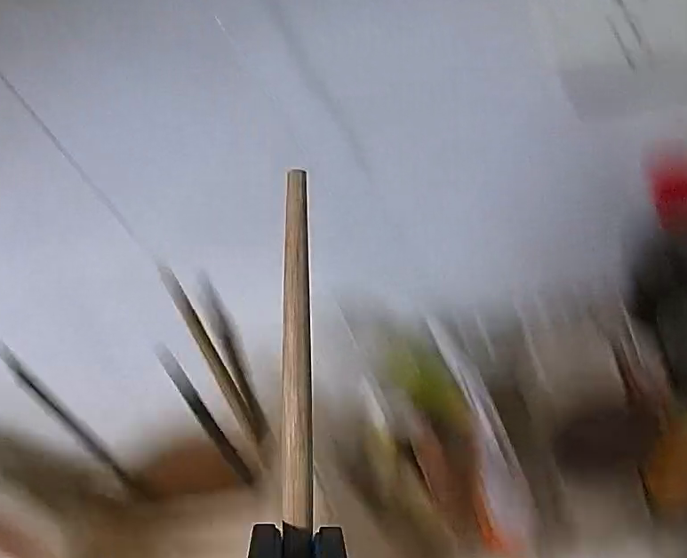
Question: Which of these two is further from the camera: the point at (523, 416), the point at (586, 38)? Tell me briefly.
Answer: I'd go with the point at (523, 416).

Question: Camera-to-point at (462, 120) range (millimetres)? Tell me briefly.
Answer: I'd estimate 302mm.

Question: Work out whether the point at (548, 206) or the point at (9, 100) is the more distant one. Tell me briefly.
Answer: The point at (548, 206), it's more distant.

